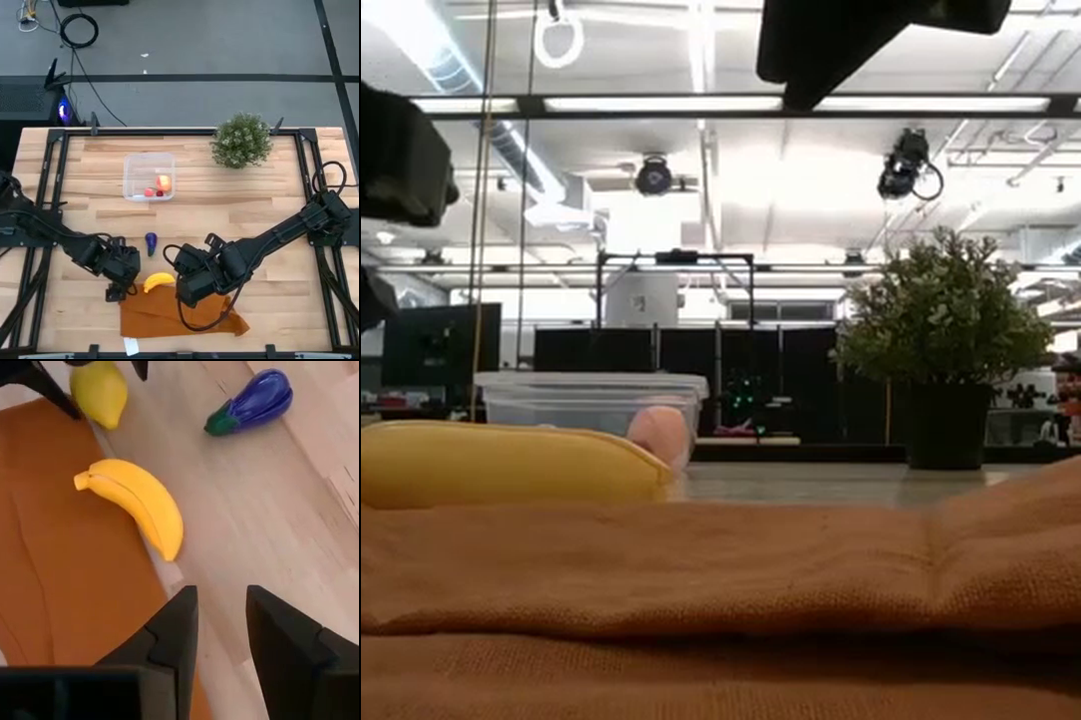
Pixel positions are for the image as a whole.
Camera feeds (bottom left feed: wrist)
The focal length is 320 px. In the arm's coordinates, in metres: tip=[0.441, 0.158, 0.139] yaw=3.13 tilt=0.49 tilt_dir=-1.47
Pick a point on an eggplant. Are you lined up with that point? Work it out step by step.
Eggplant: pixel (254, 401)
Spot straight below the gripper: (221, 590)
Gap right in the image ≈ 0.026 m
Gap up in the image ≈ 0.146 m
Image right, in the arm's axes = (cos(yaw), sin(yaw)) = (cos(3.13), sin(3.13)) = (-1.000, 0.012)
Image up, in the arm's axes = (-sin(yaw), cos(yaw)) = (-0.012, -1.000)
Move = gap right × image right + gap up × image up = 0.026 × (-1.000, 0.012) + 0.146 × (-0.012, -1.000) = (-0.028, -0.146) m
Goal = tip + move = (0.441, 0.158) + (-0.028, -0.146) = (0.413, 0.012) m
Length of the move = √((-0.028)² + (-0.146)²) = 0.149 m
Lined up (within 0.02 m)? 0.149 ≥ 0.02, so no
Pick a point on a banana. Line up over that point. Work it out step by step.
Banana: pixel (134, 501)
Spot straight below the gripper: (221, 590)
Gap right in the image ≈ -0.066 m
Gap up in the image ≈ 0.066 m
Image right, in the arm's axes = (cos(yaw), sin(yaw)) = (cos(3.13), sin(3.13)) = (-1.000, 0.012)
Image up, in the arm's axes = (-sin(yaw), cos(yaw)) = (-0.012, -1.000)
Move = gap right × image right + gap up × image up = -0.066 × (-1.000, 0.012) + 0.066 × (-0.012, -1.000) = (0.065, -0.067) m
Goal = tip + move = (0.441, 0.158) + (0.065, -0.067) = (0.506, 0.091) m
Length of the move = √(0.065² + (-0.067)²) = 0.093 m
Lined up to begin with (within 0.02 m)? 0.093 ≥ 0.02, so no
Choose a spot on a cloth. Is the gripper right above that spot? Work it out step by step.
Cloth: pixel (40, 569)
Spot straight below the gripper: (221, 590)
Gap right in the image ≈ -0.145 m
Gap up in the image ≈ 0.015 m
Image right, in the arm's axes = (cos(yaw), sin(yaw)) = (cos(3.13), sin(3.13)) = (-1.000, 0.012)
Image up, in the arm's axes = (-sin(yaw), cos(yaw)) = (-0.012, -1.000)
Move = gap right × image right + gap up × image up = -0.145 × (-1.000, 0.012) + 0.015 × (-0.012, -1.000) = (0.145, -0.017) m
Goal = tip + move = (0.441, 0.158) + (0.145, -0.017) = (0.586, 0.141) m
Length of the move = √(0.145² + (-0.017)²) = 0.146 m
Lined up (within 0.02 m)? 0.146 ≥ 0.02, so no
